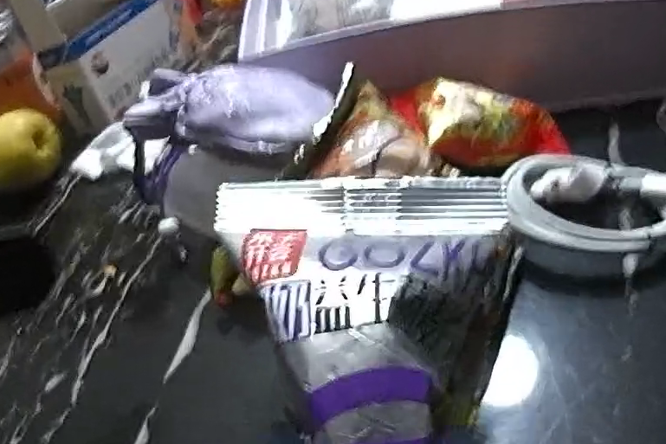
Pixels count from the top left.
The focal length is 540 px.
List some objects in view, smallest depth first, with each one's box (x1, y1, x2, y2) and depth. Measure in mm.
purple fabric pouch: [123, 64, 333, 158], 160 mm
red snack packet: [391, 78, 570, 170], 188 mm

